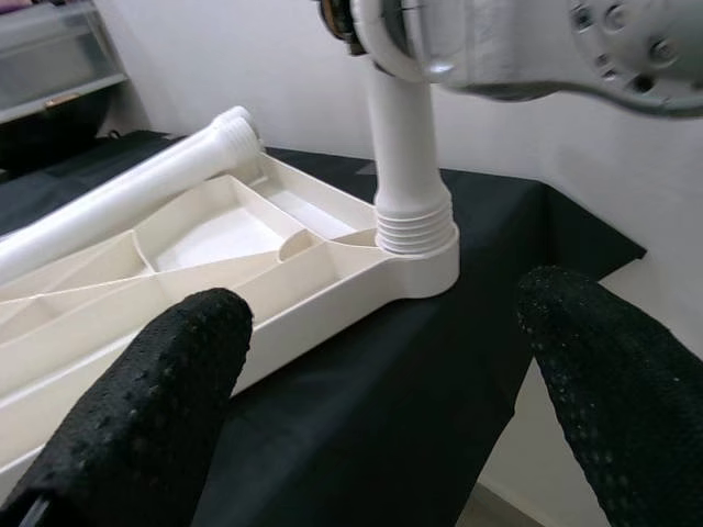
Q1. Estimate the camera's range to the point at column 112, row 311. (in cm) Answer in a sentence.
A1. The point at column 112, row 311 sits 32.4 cm from the camera.

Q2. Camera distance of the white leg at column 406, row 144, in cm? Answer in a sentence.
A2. The estimated depth of the white leg at column 406, row 144 from the camera is 24.9 cm.

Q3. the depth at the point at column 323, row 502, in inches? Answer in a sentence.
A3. The point at column 323, row 502 is at a depth of 9.1 in.

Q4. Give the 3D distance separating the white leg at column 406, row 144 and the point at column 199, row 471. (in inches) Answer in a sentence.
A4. The Euclidean distance from the white leg at column 406, row 144 to the point at column 199, row 471 measures 8.3 in.

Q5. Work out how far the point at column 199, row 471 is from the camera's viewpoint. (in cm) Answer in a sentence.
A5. In this image, the depth of the point at column 199, row 471 is roughly 7.3 cm.

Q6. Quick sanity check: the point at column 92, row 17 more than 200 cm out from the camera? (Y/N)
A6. N.

